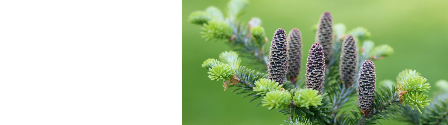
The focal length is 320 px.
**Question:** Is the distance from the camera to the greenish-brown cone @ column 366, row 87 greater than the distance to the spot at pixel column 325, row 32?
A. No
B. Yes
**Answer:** A

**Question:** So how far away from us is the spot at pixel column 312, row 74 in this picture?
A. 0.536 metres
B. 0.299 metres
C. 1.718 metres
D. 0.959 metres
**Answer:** B

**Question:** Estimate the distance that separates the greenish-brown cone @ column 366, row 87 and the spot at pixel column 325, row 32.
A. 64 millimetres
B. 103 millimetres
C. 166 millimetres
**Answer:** B

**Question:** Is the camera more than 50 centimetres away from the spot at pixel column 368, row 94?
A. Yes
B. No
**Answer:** B

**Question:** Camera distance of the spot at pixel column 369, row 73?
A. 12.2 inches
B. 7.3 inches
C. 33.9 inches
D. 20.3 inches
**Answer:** A

